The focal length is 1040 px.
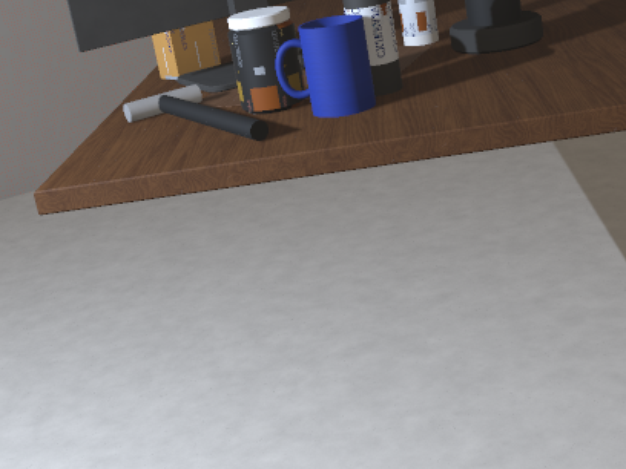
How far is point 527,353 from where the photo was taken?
217.9 centimetres

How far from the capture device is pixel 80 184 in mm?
1179

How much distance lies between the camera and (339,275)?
107.65 inches

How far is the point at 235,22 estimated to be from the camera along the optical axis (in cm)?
131.8

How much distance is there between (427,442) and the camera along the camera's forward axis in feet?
6.33

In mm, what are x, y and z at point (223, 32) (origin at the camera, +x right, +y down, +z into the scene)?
(-183, -411, 2101)

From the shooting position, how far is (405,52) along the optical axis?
5.174ft

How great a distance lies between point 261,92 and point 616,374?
106.1 cm

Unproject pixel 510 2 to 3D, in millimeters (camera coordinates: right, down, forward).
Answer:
(280, -330, 1474)

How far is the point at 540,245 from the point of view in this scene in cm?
269.6

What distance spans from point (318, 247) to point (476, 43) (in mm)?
1523

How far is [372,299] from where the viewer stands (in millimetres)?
2556

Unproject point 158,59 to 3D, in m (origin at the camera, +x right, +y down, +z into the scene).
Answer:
(-0.256, -0.292, 1.711)

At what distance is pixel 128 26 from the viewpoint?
1.52 meters
